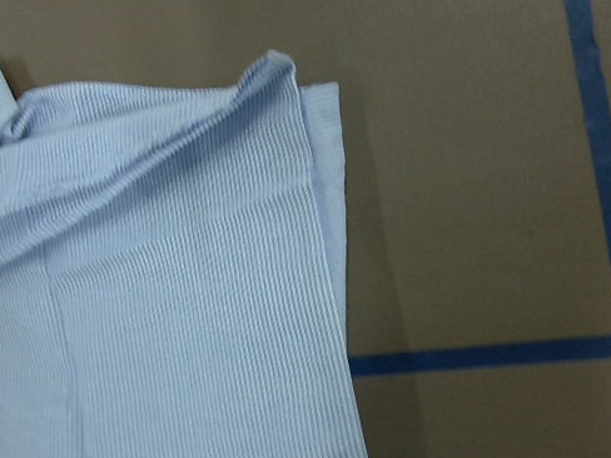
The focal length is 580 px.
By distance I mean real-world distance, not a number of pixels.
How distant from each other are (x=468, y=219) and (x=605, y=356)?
7.9cm

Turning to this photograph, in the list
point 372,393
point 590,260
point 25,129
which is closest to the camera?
point 590,260

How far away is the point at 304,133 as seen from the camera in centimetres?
27.4

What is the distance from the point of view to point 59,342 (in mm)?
318

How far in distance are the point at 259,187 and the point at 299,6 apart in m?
0.092

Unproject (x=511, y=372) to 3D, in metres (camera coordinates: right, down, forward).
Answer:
(0.089, 0.062, 0.258)

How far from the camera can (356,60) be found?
27.6cm

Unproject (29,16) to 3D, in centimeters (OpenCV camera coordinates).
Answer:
(-16.2, -12.5, 33.0)

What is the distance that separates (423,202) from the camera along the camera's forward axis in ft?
0.879

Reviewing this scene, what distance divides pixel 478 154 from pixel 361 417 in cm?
13.3

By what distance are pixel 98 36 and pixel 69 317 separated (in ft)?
0.516

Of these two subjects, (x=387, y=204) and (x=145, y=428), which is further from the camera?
(x=145, y=428)

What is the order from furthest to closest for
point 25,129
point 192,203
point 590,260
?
point 25,129 → point 192,203 → point 590,260

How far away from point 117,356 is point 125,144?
0.113 meters

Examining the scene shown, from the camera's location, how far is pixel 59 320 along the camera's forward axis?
31.8 cm

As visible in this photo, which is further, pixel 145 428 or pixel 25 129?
pixel 25 129

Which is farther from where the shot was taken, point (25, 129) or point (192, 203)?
point (25, 129)

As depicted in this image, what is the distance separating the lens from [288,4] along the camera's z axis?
28.6 cm

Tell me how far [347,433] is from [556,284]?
11.4cm

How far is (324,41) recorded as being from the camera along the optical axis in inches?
11.04

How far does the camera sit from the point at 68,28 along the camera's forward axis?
0.322 m

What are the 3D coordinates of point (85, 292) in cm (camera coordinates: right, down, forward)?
(-12.0, 3.5, 31.3)

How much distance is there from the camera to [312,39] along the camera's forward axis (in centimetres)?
28.2
